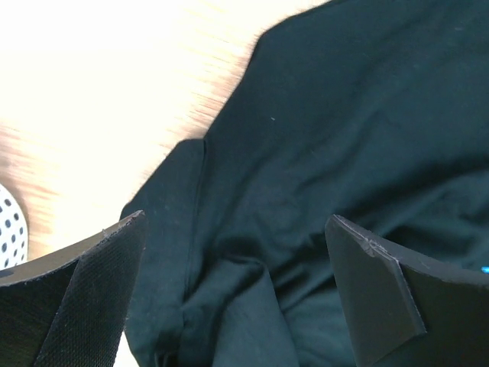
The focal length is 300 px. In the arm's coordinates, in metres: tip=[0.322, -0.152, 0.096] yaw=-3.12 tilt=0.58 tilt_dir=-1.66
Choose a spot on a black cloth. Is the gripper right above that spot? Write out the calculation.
Black cloth: at (354, 118)
Where the gripper would land: (231, 176)
Gap right in the image: about 0.090 m
Gap up in the image: about 0.044 m
Image right, in the arm's axes = (cos(yaw), sin(yaw)) = (cos(-3.12), sin(-3.12)) = (-1.000, -0.022)
Image up, in the arm's axes = (-sin(yaw), cos(yaw)) = (0.022, -1.000)
Move = gap right * image right + gap up * image up = 0.090 * (-1.000, -0.022) + 0.044 * (0.022, -1.000) = (-0.089, -0.046) m
New position = tip + move = (0.322, -0.152) + (-0.089, -0.046) = (0.233, -0.198) m
Distance to move = sqrt((-0.089)^2 + (-0.046)^2) = 0.100 m
Lined up (within 0.02 m)? 0.100 >= 0.02, so no
